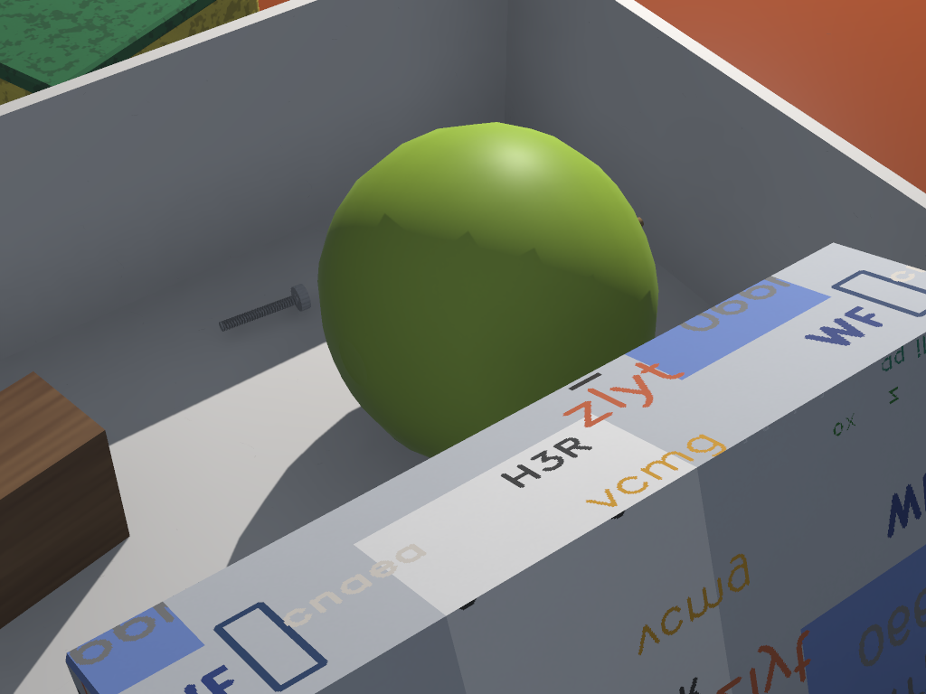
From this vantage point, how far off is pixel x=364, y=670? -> 22.7 centimetres
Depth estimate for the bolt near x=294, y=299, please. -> 41.6 centimetres
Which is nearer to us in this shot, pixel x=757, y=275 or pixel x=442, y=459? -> Pixel x=442, y=459
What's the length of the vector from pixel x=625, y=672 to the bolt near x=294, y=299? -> 18.5 centimetres
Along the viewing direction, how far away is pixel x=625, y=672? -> 26.0 centimetres
